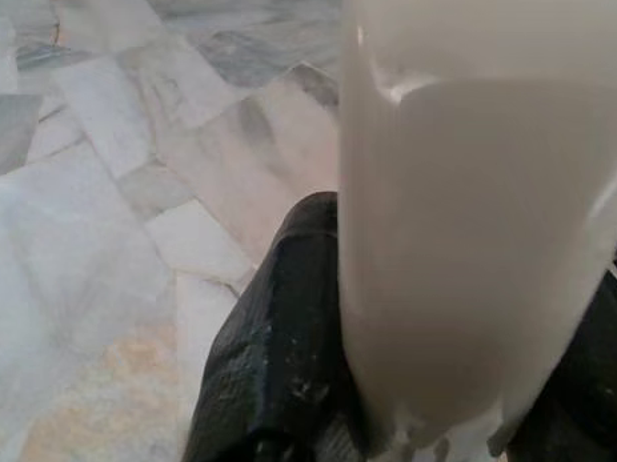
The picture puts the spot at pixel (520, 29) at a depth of 61 mm.
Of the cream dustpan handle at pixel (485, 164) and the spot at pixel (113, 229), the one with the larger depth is the spot at pixel (113, 229).
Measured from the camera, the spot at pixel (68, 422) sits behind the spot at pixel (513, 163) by 714 mm.
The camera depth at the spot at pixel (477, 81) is 63 mm.
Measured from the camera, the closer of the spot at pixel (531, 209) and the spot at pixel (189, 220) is the spot at pixel (531, 209).
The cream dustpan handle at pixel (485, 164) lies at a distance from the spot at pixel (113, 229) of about 969 mm.
